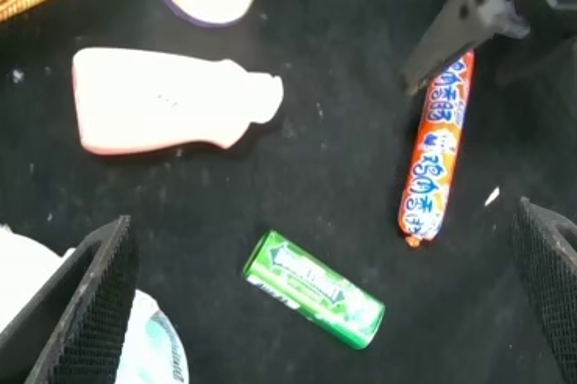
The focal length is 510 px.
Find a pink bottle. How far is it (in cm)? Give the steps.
Position in the image: (159, 102)
Edge pixels: (77, 101), (279, 101)
Apparent span = 279 − 77 = 202 px
True span ≈ 11.2 cm
Distance from the camera = focal length × true span / apparent span = 510 × 11.2 / 202 = 28.3 cm
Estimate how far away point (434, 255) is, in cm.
33.5
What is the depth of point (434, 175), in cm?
32.3
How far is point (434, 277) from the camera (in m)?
0.330
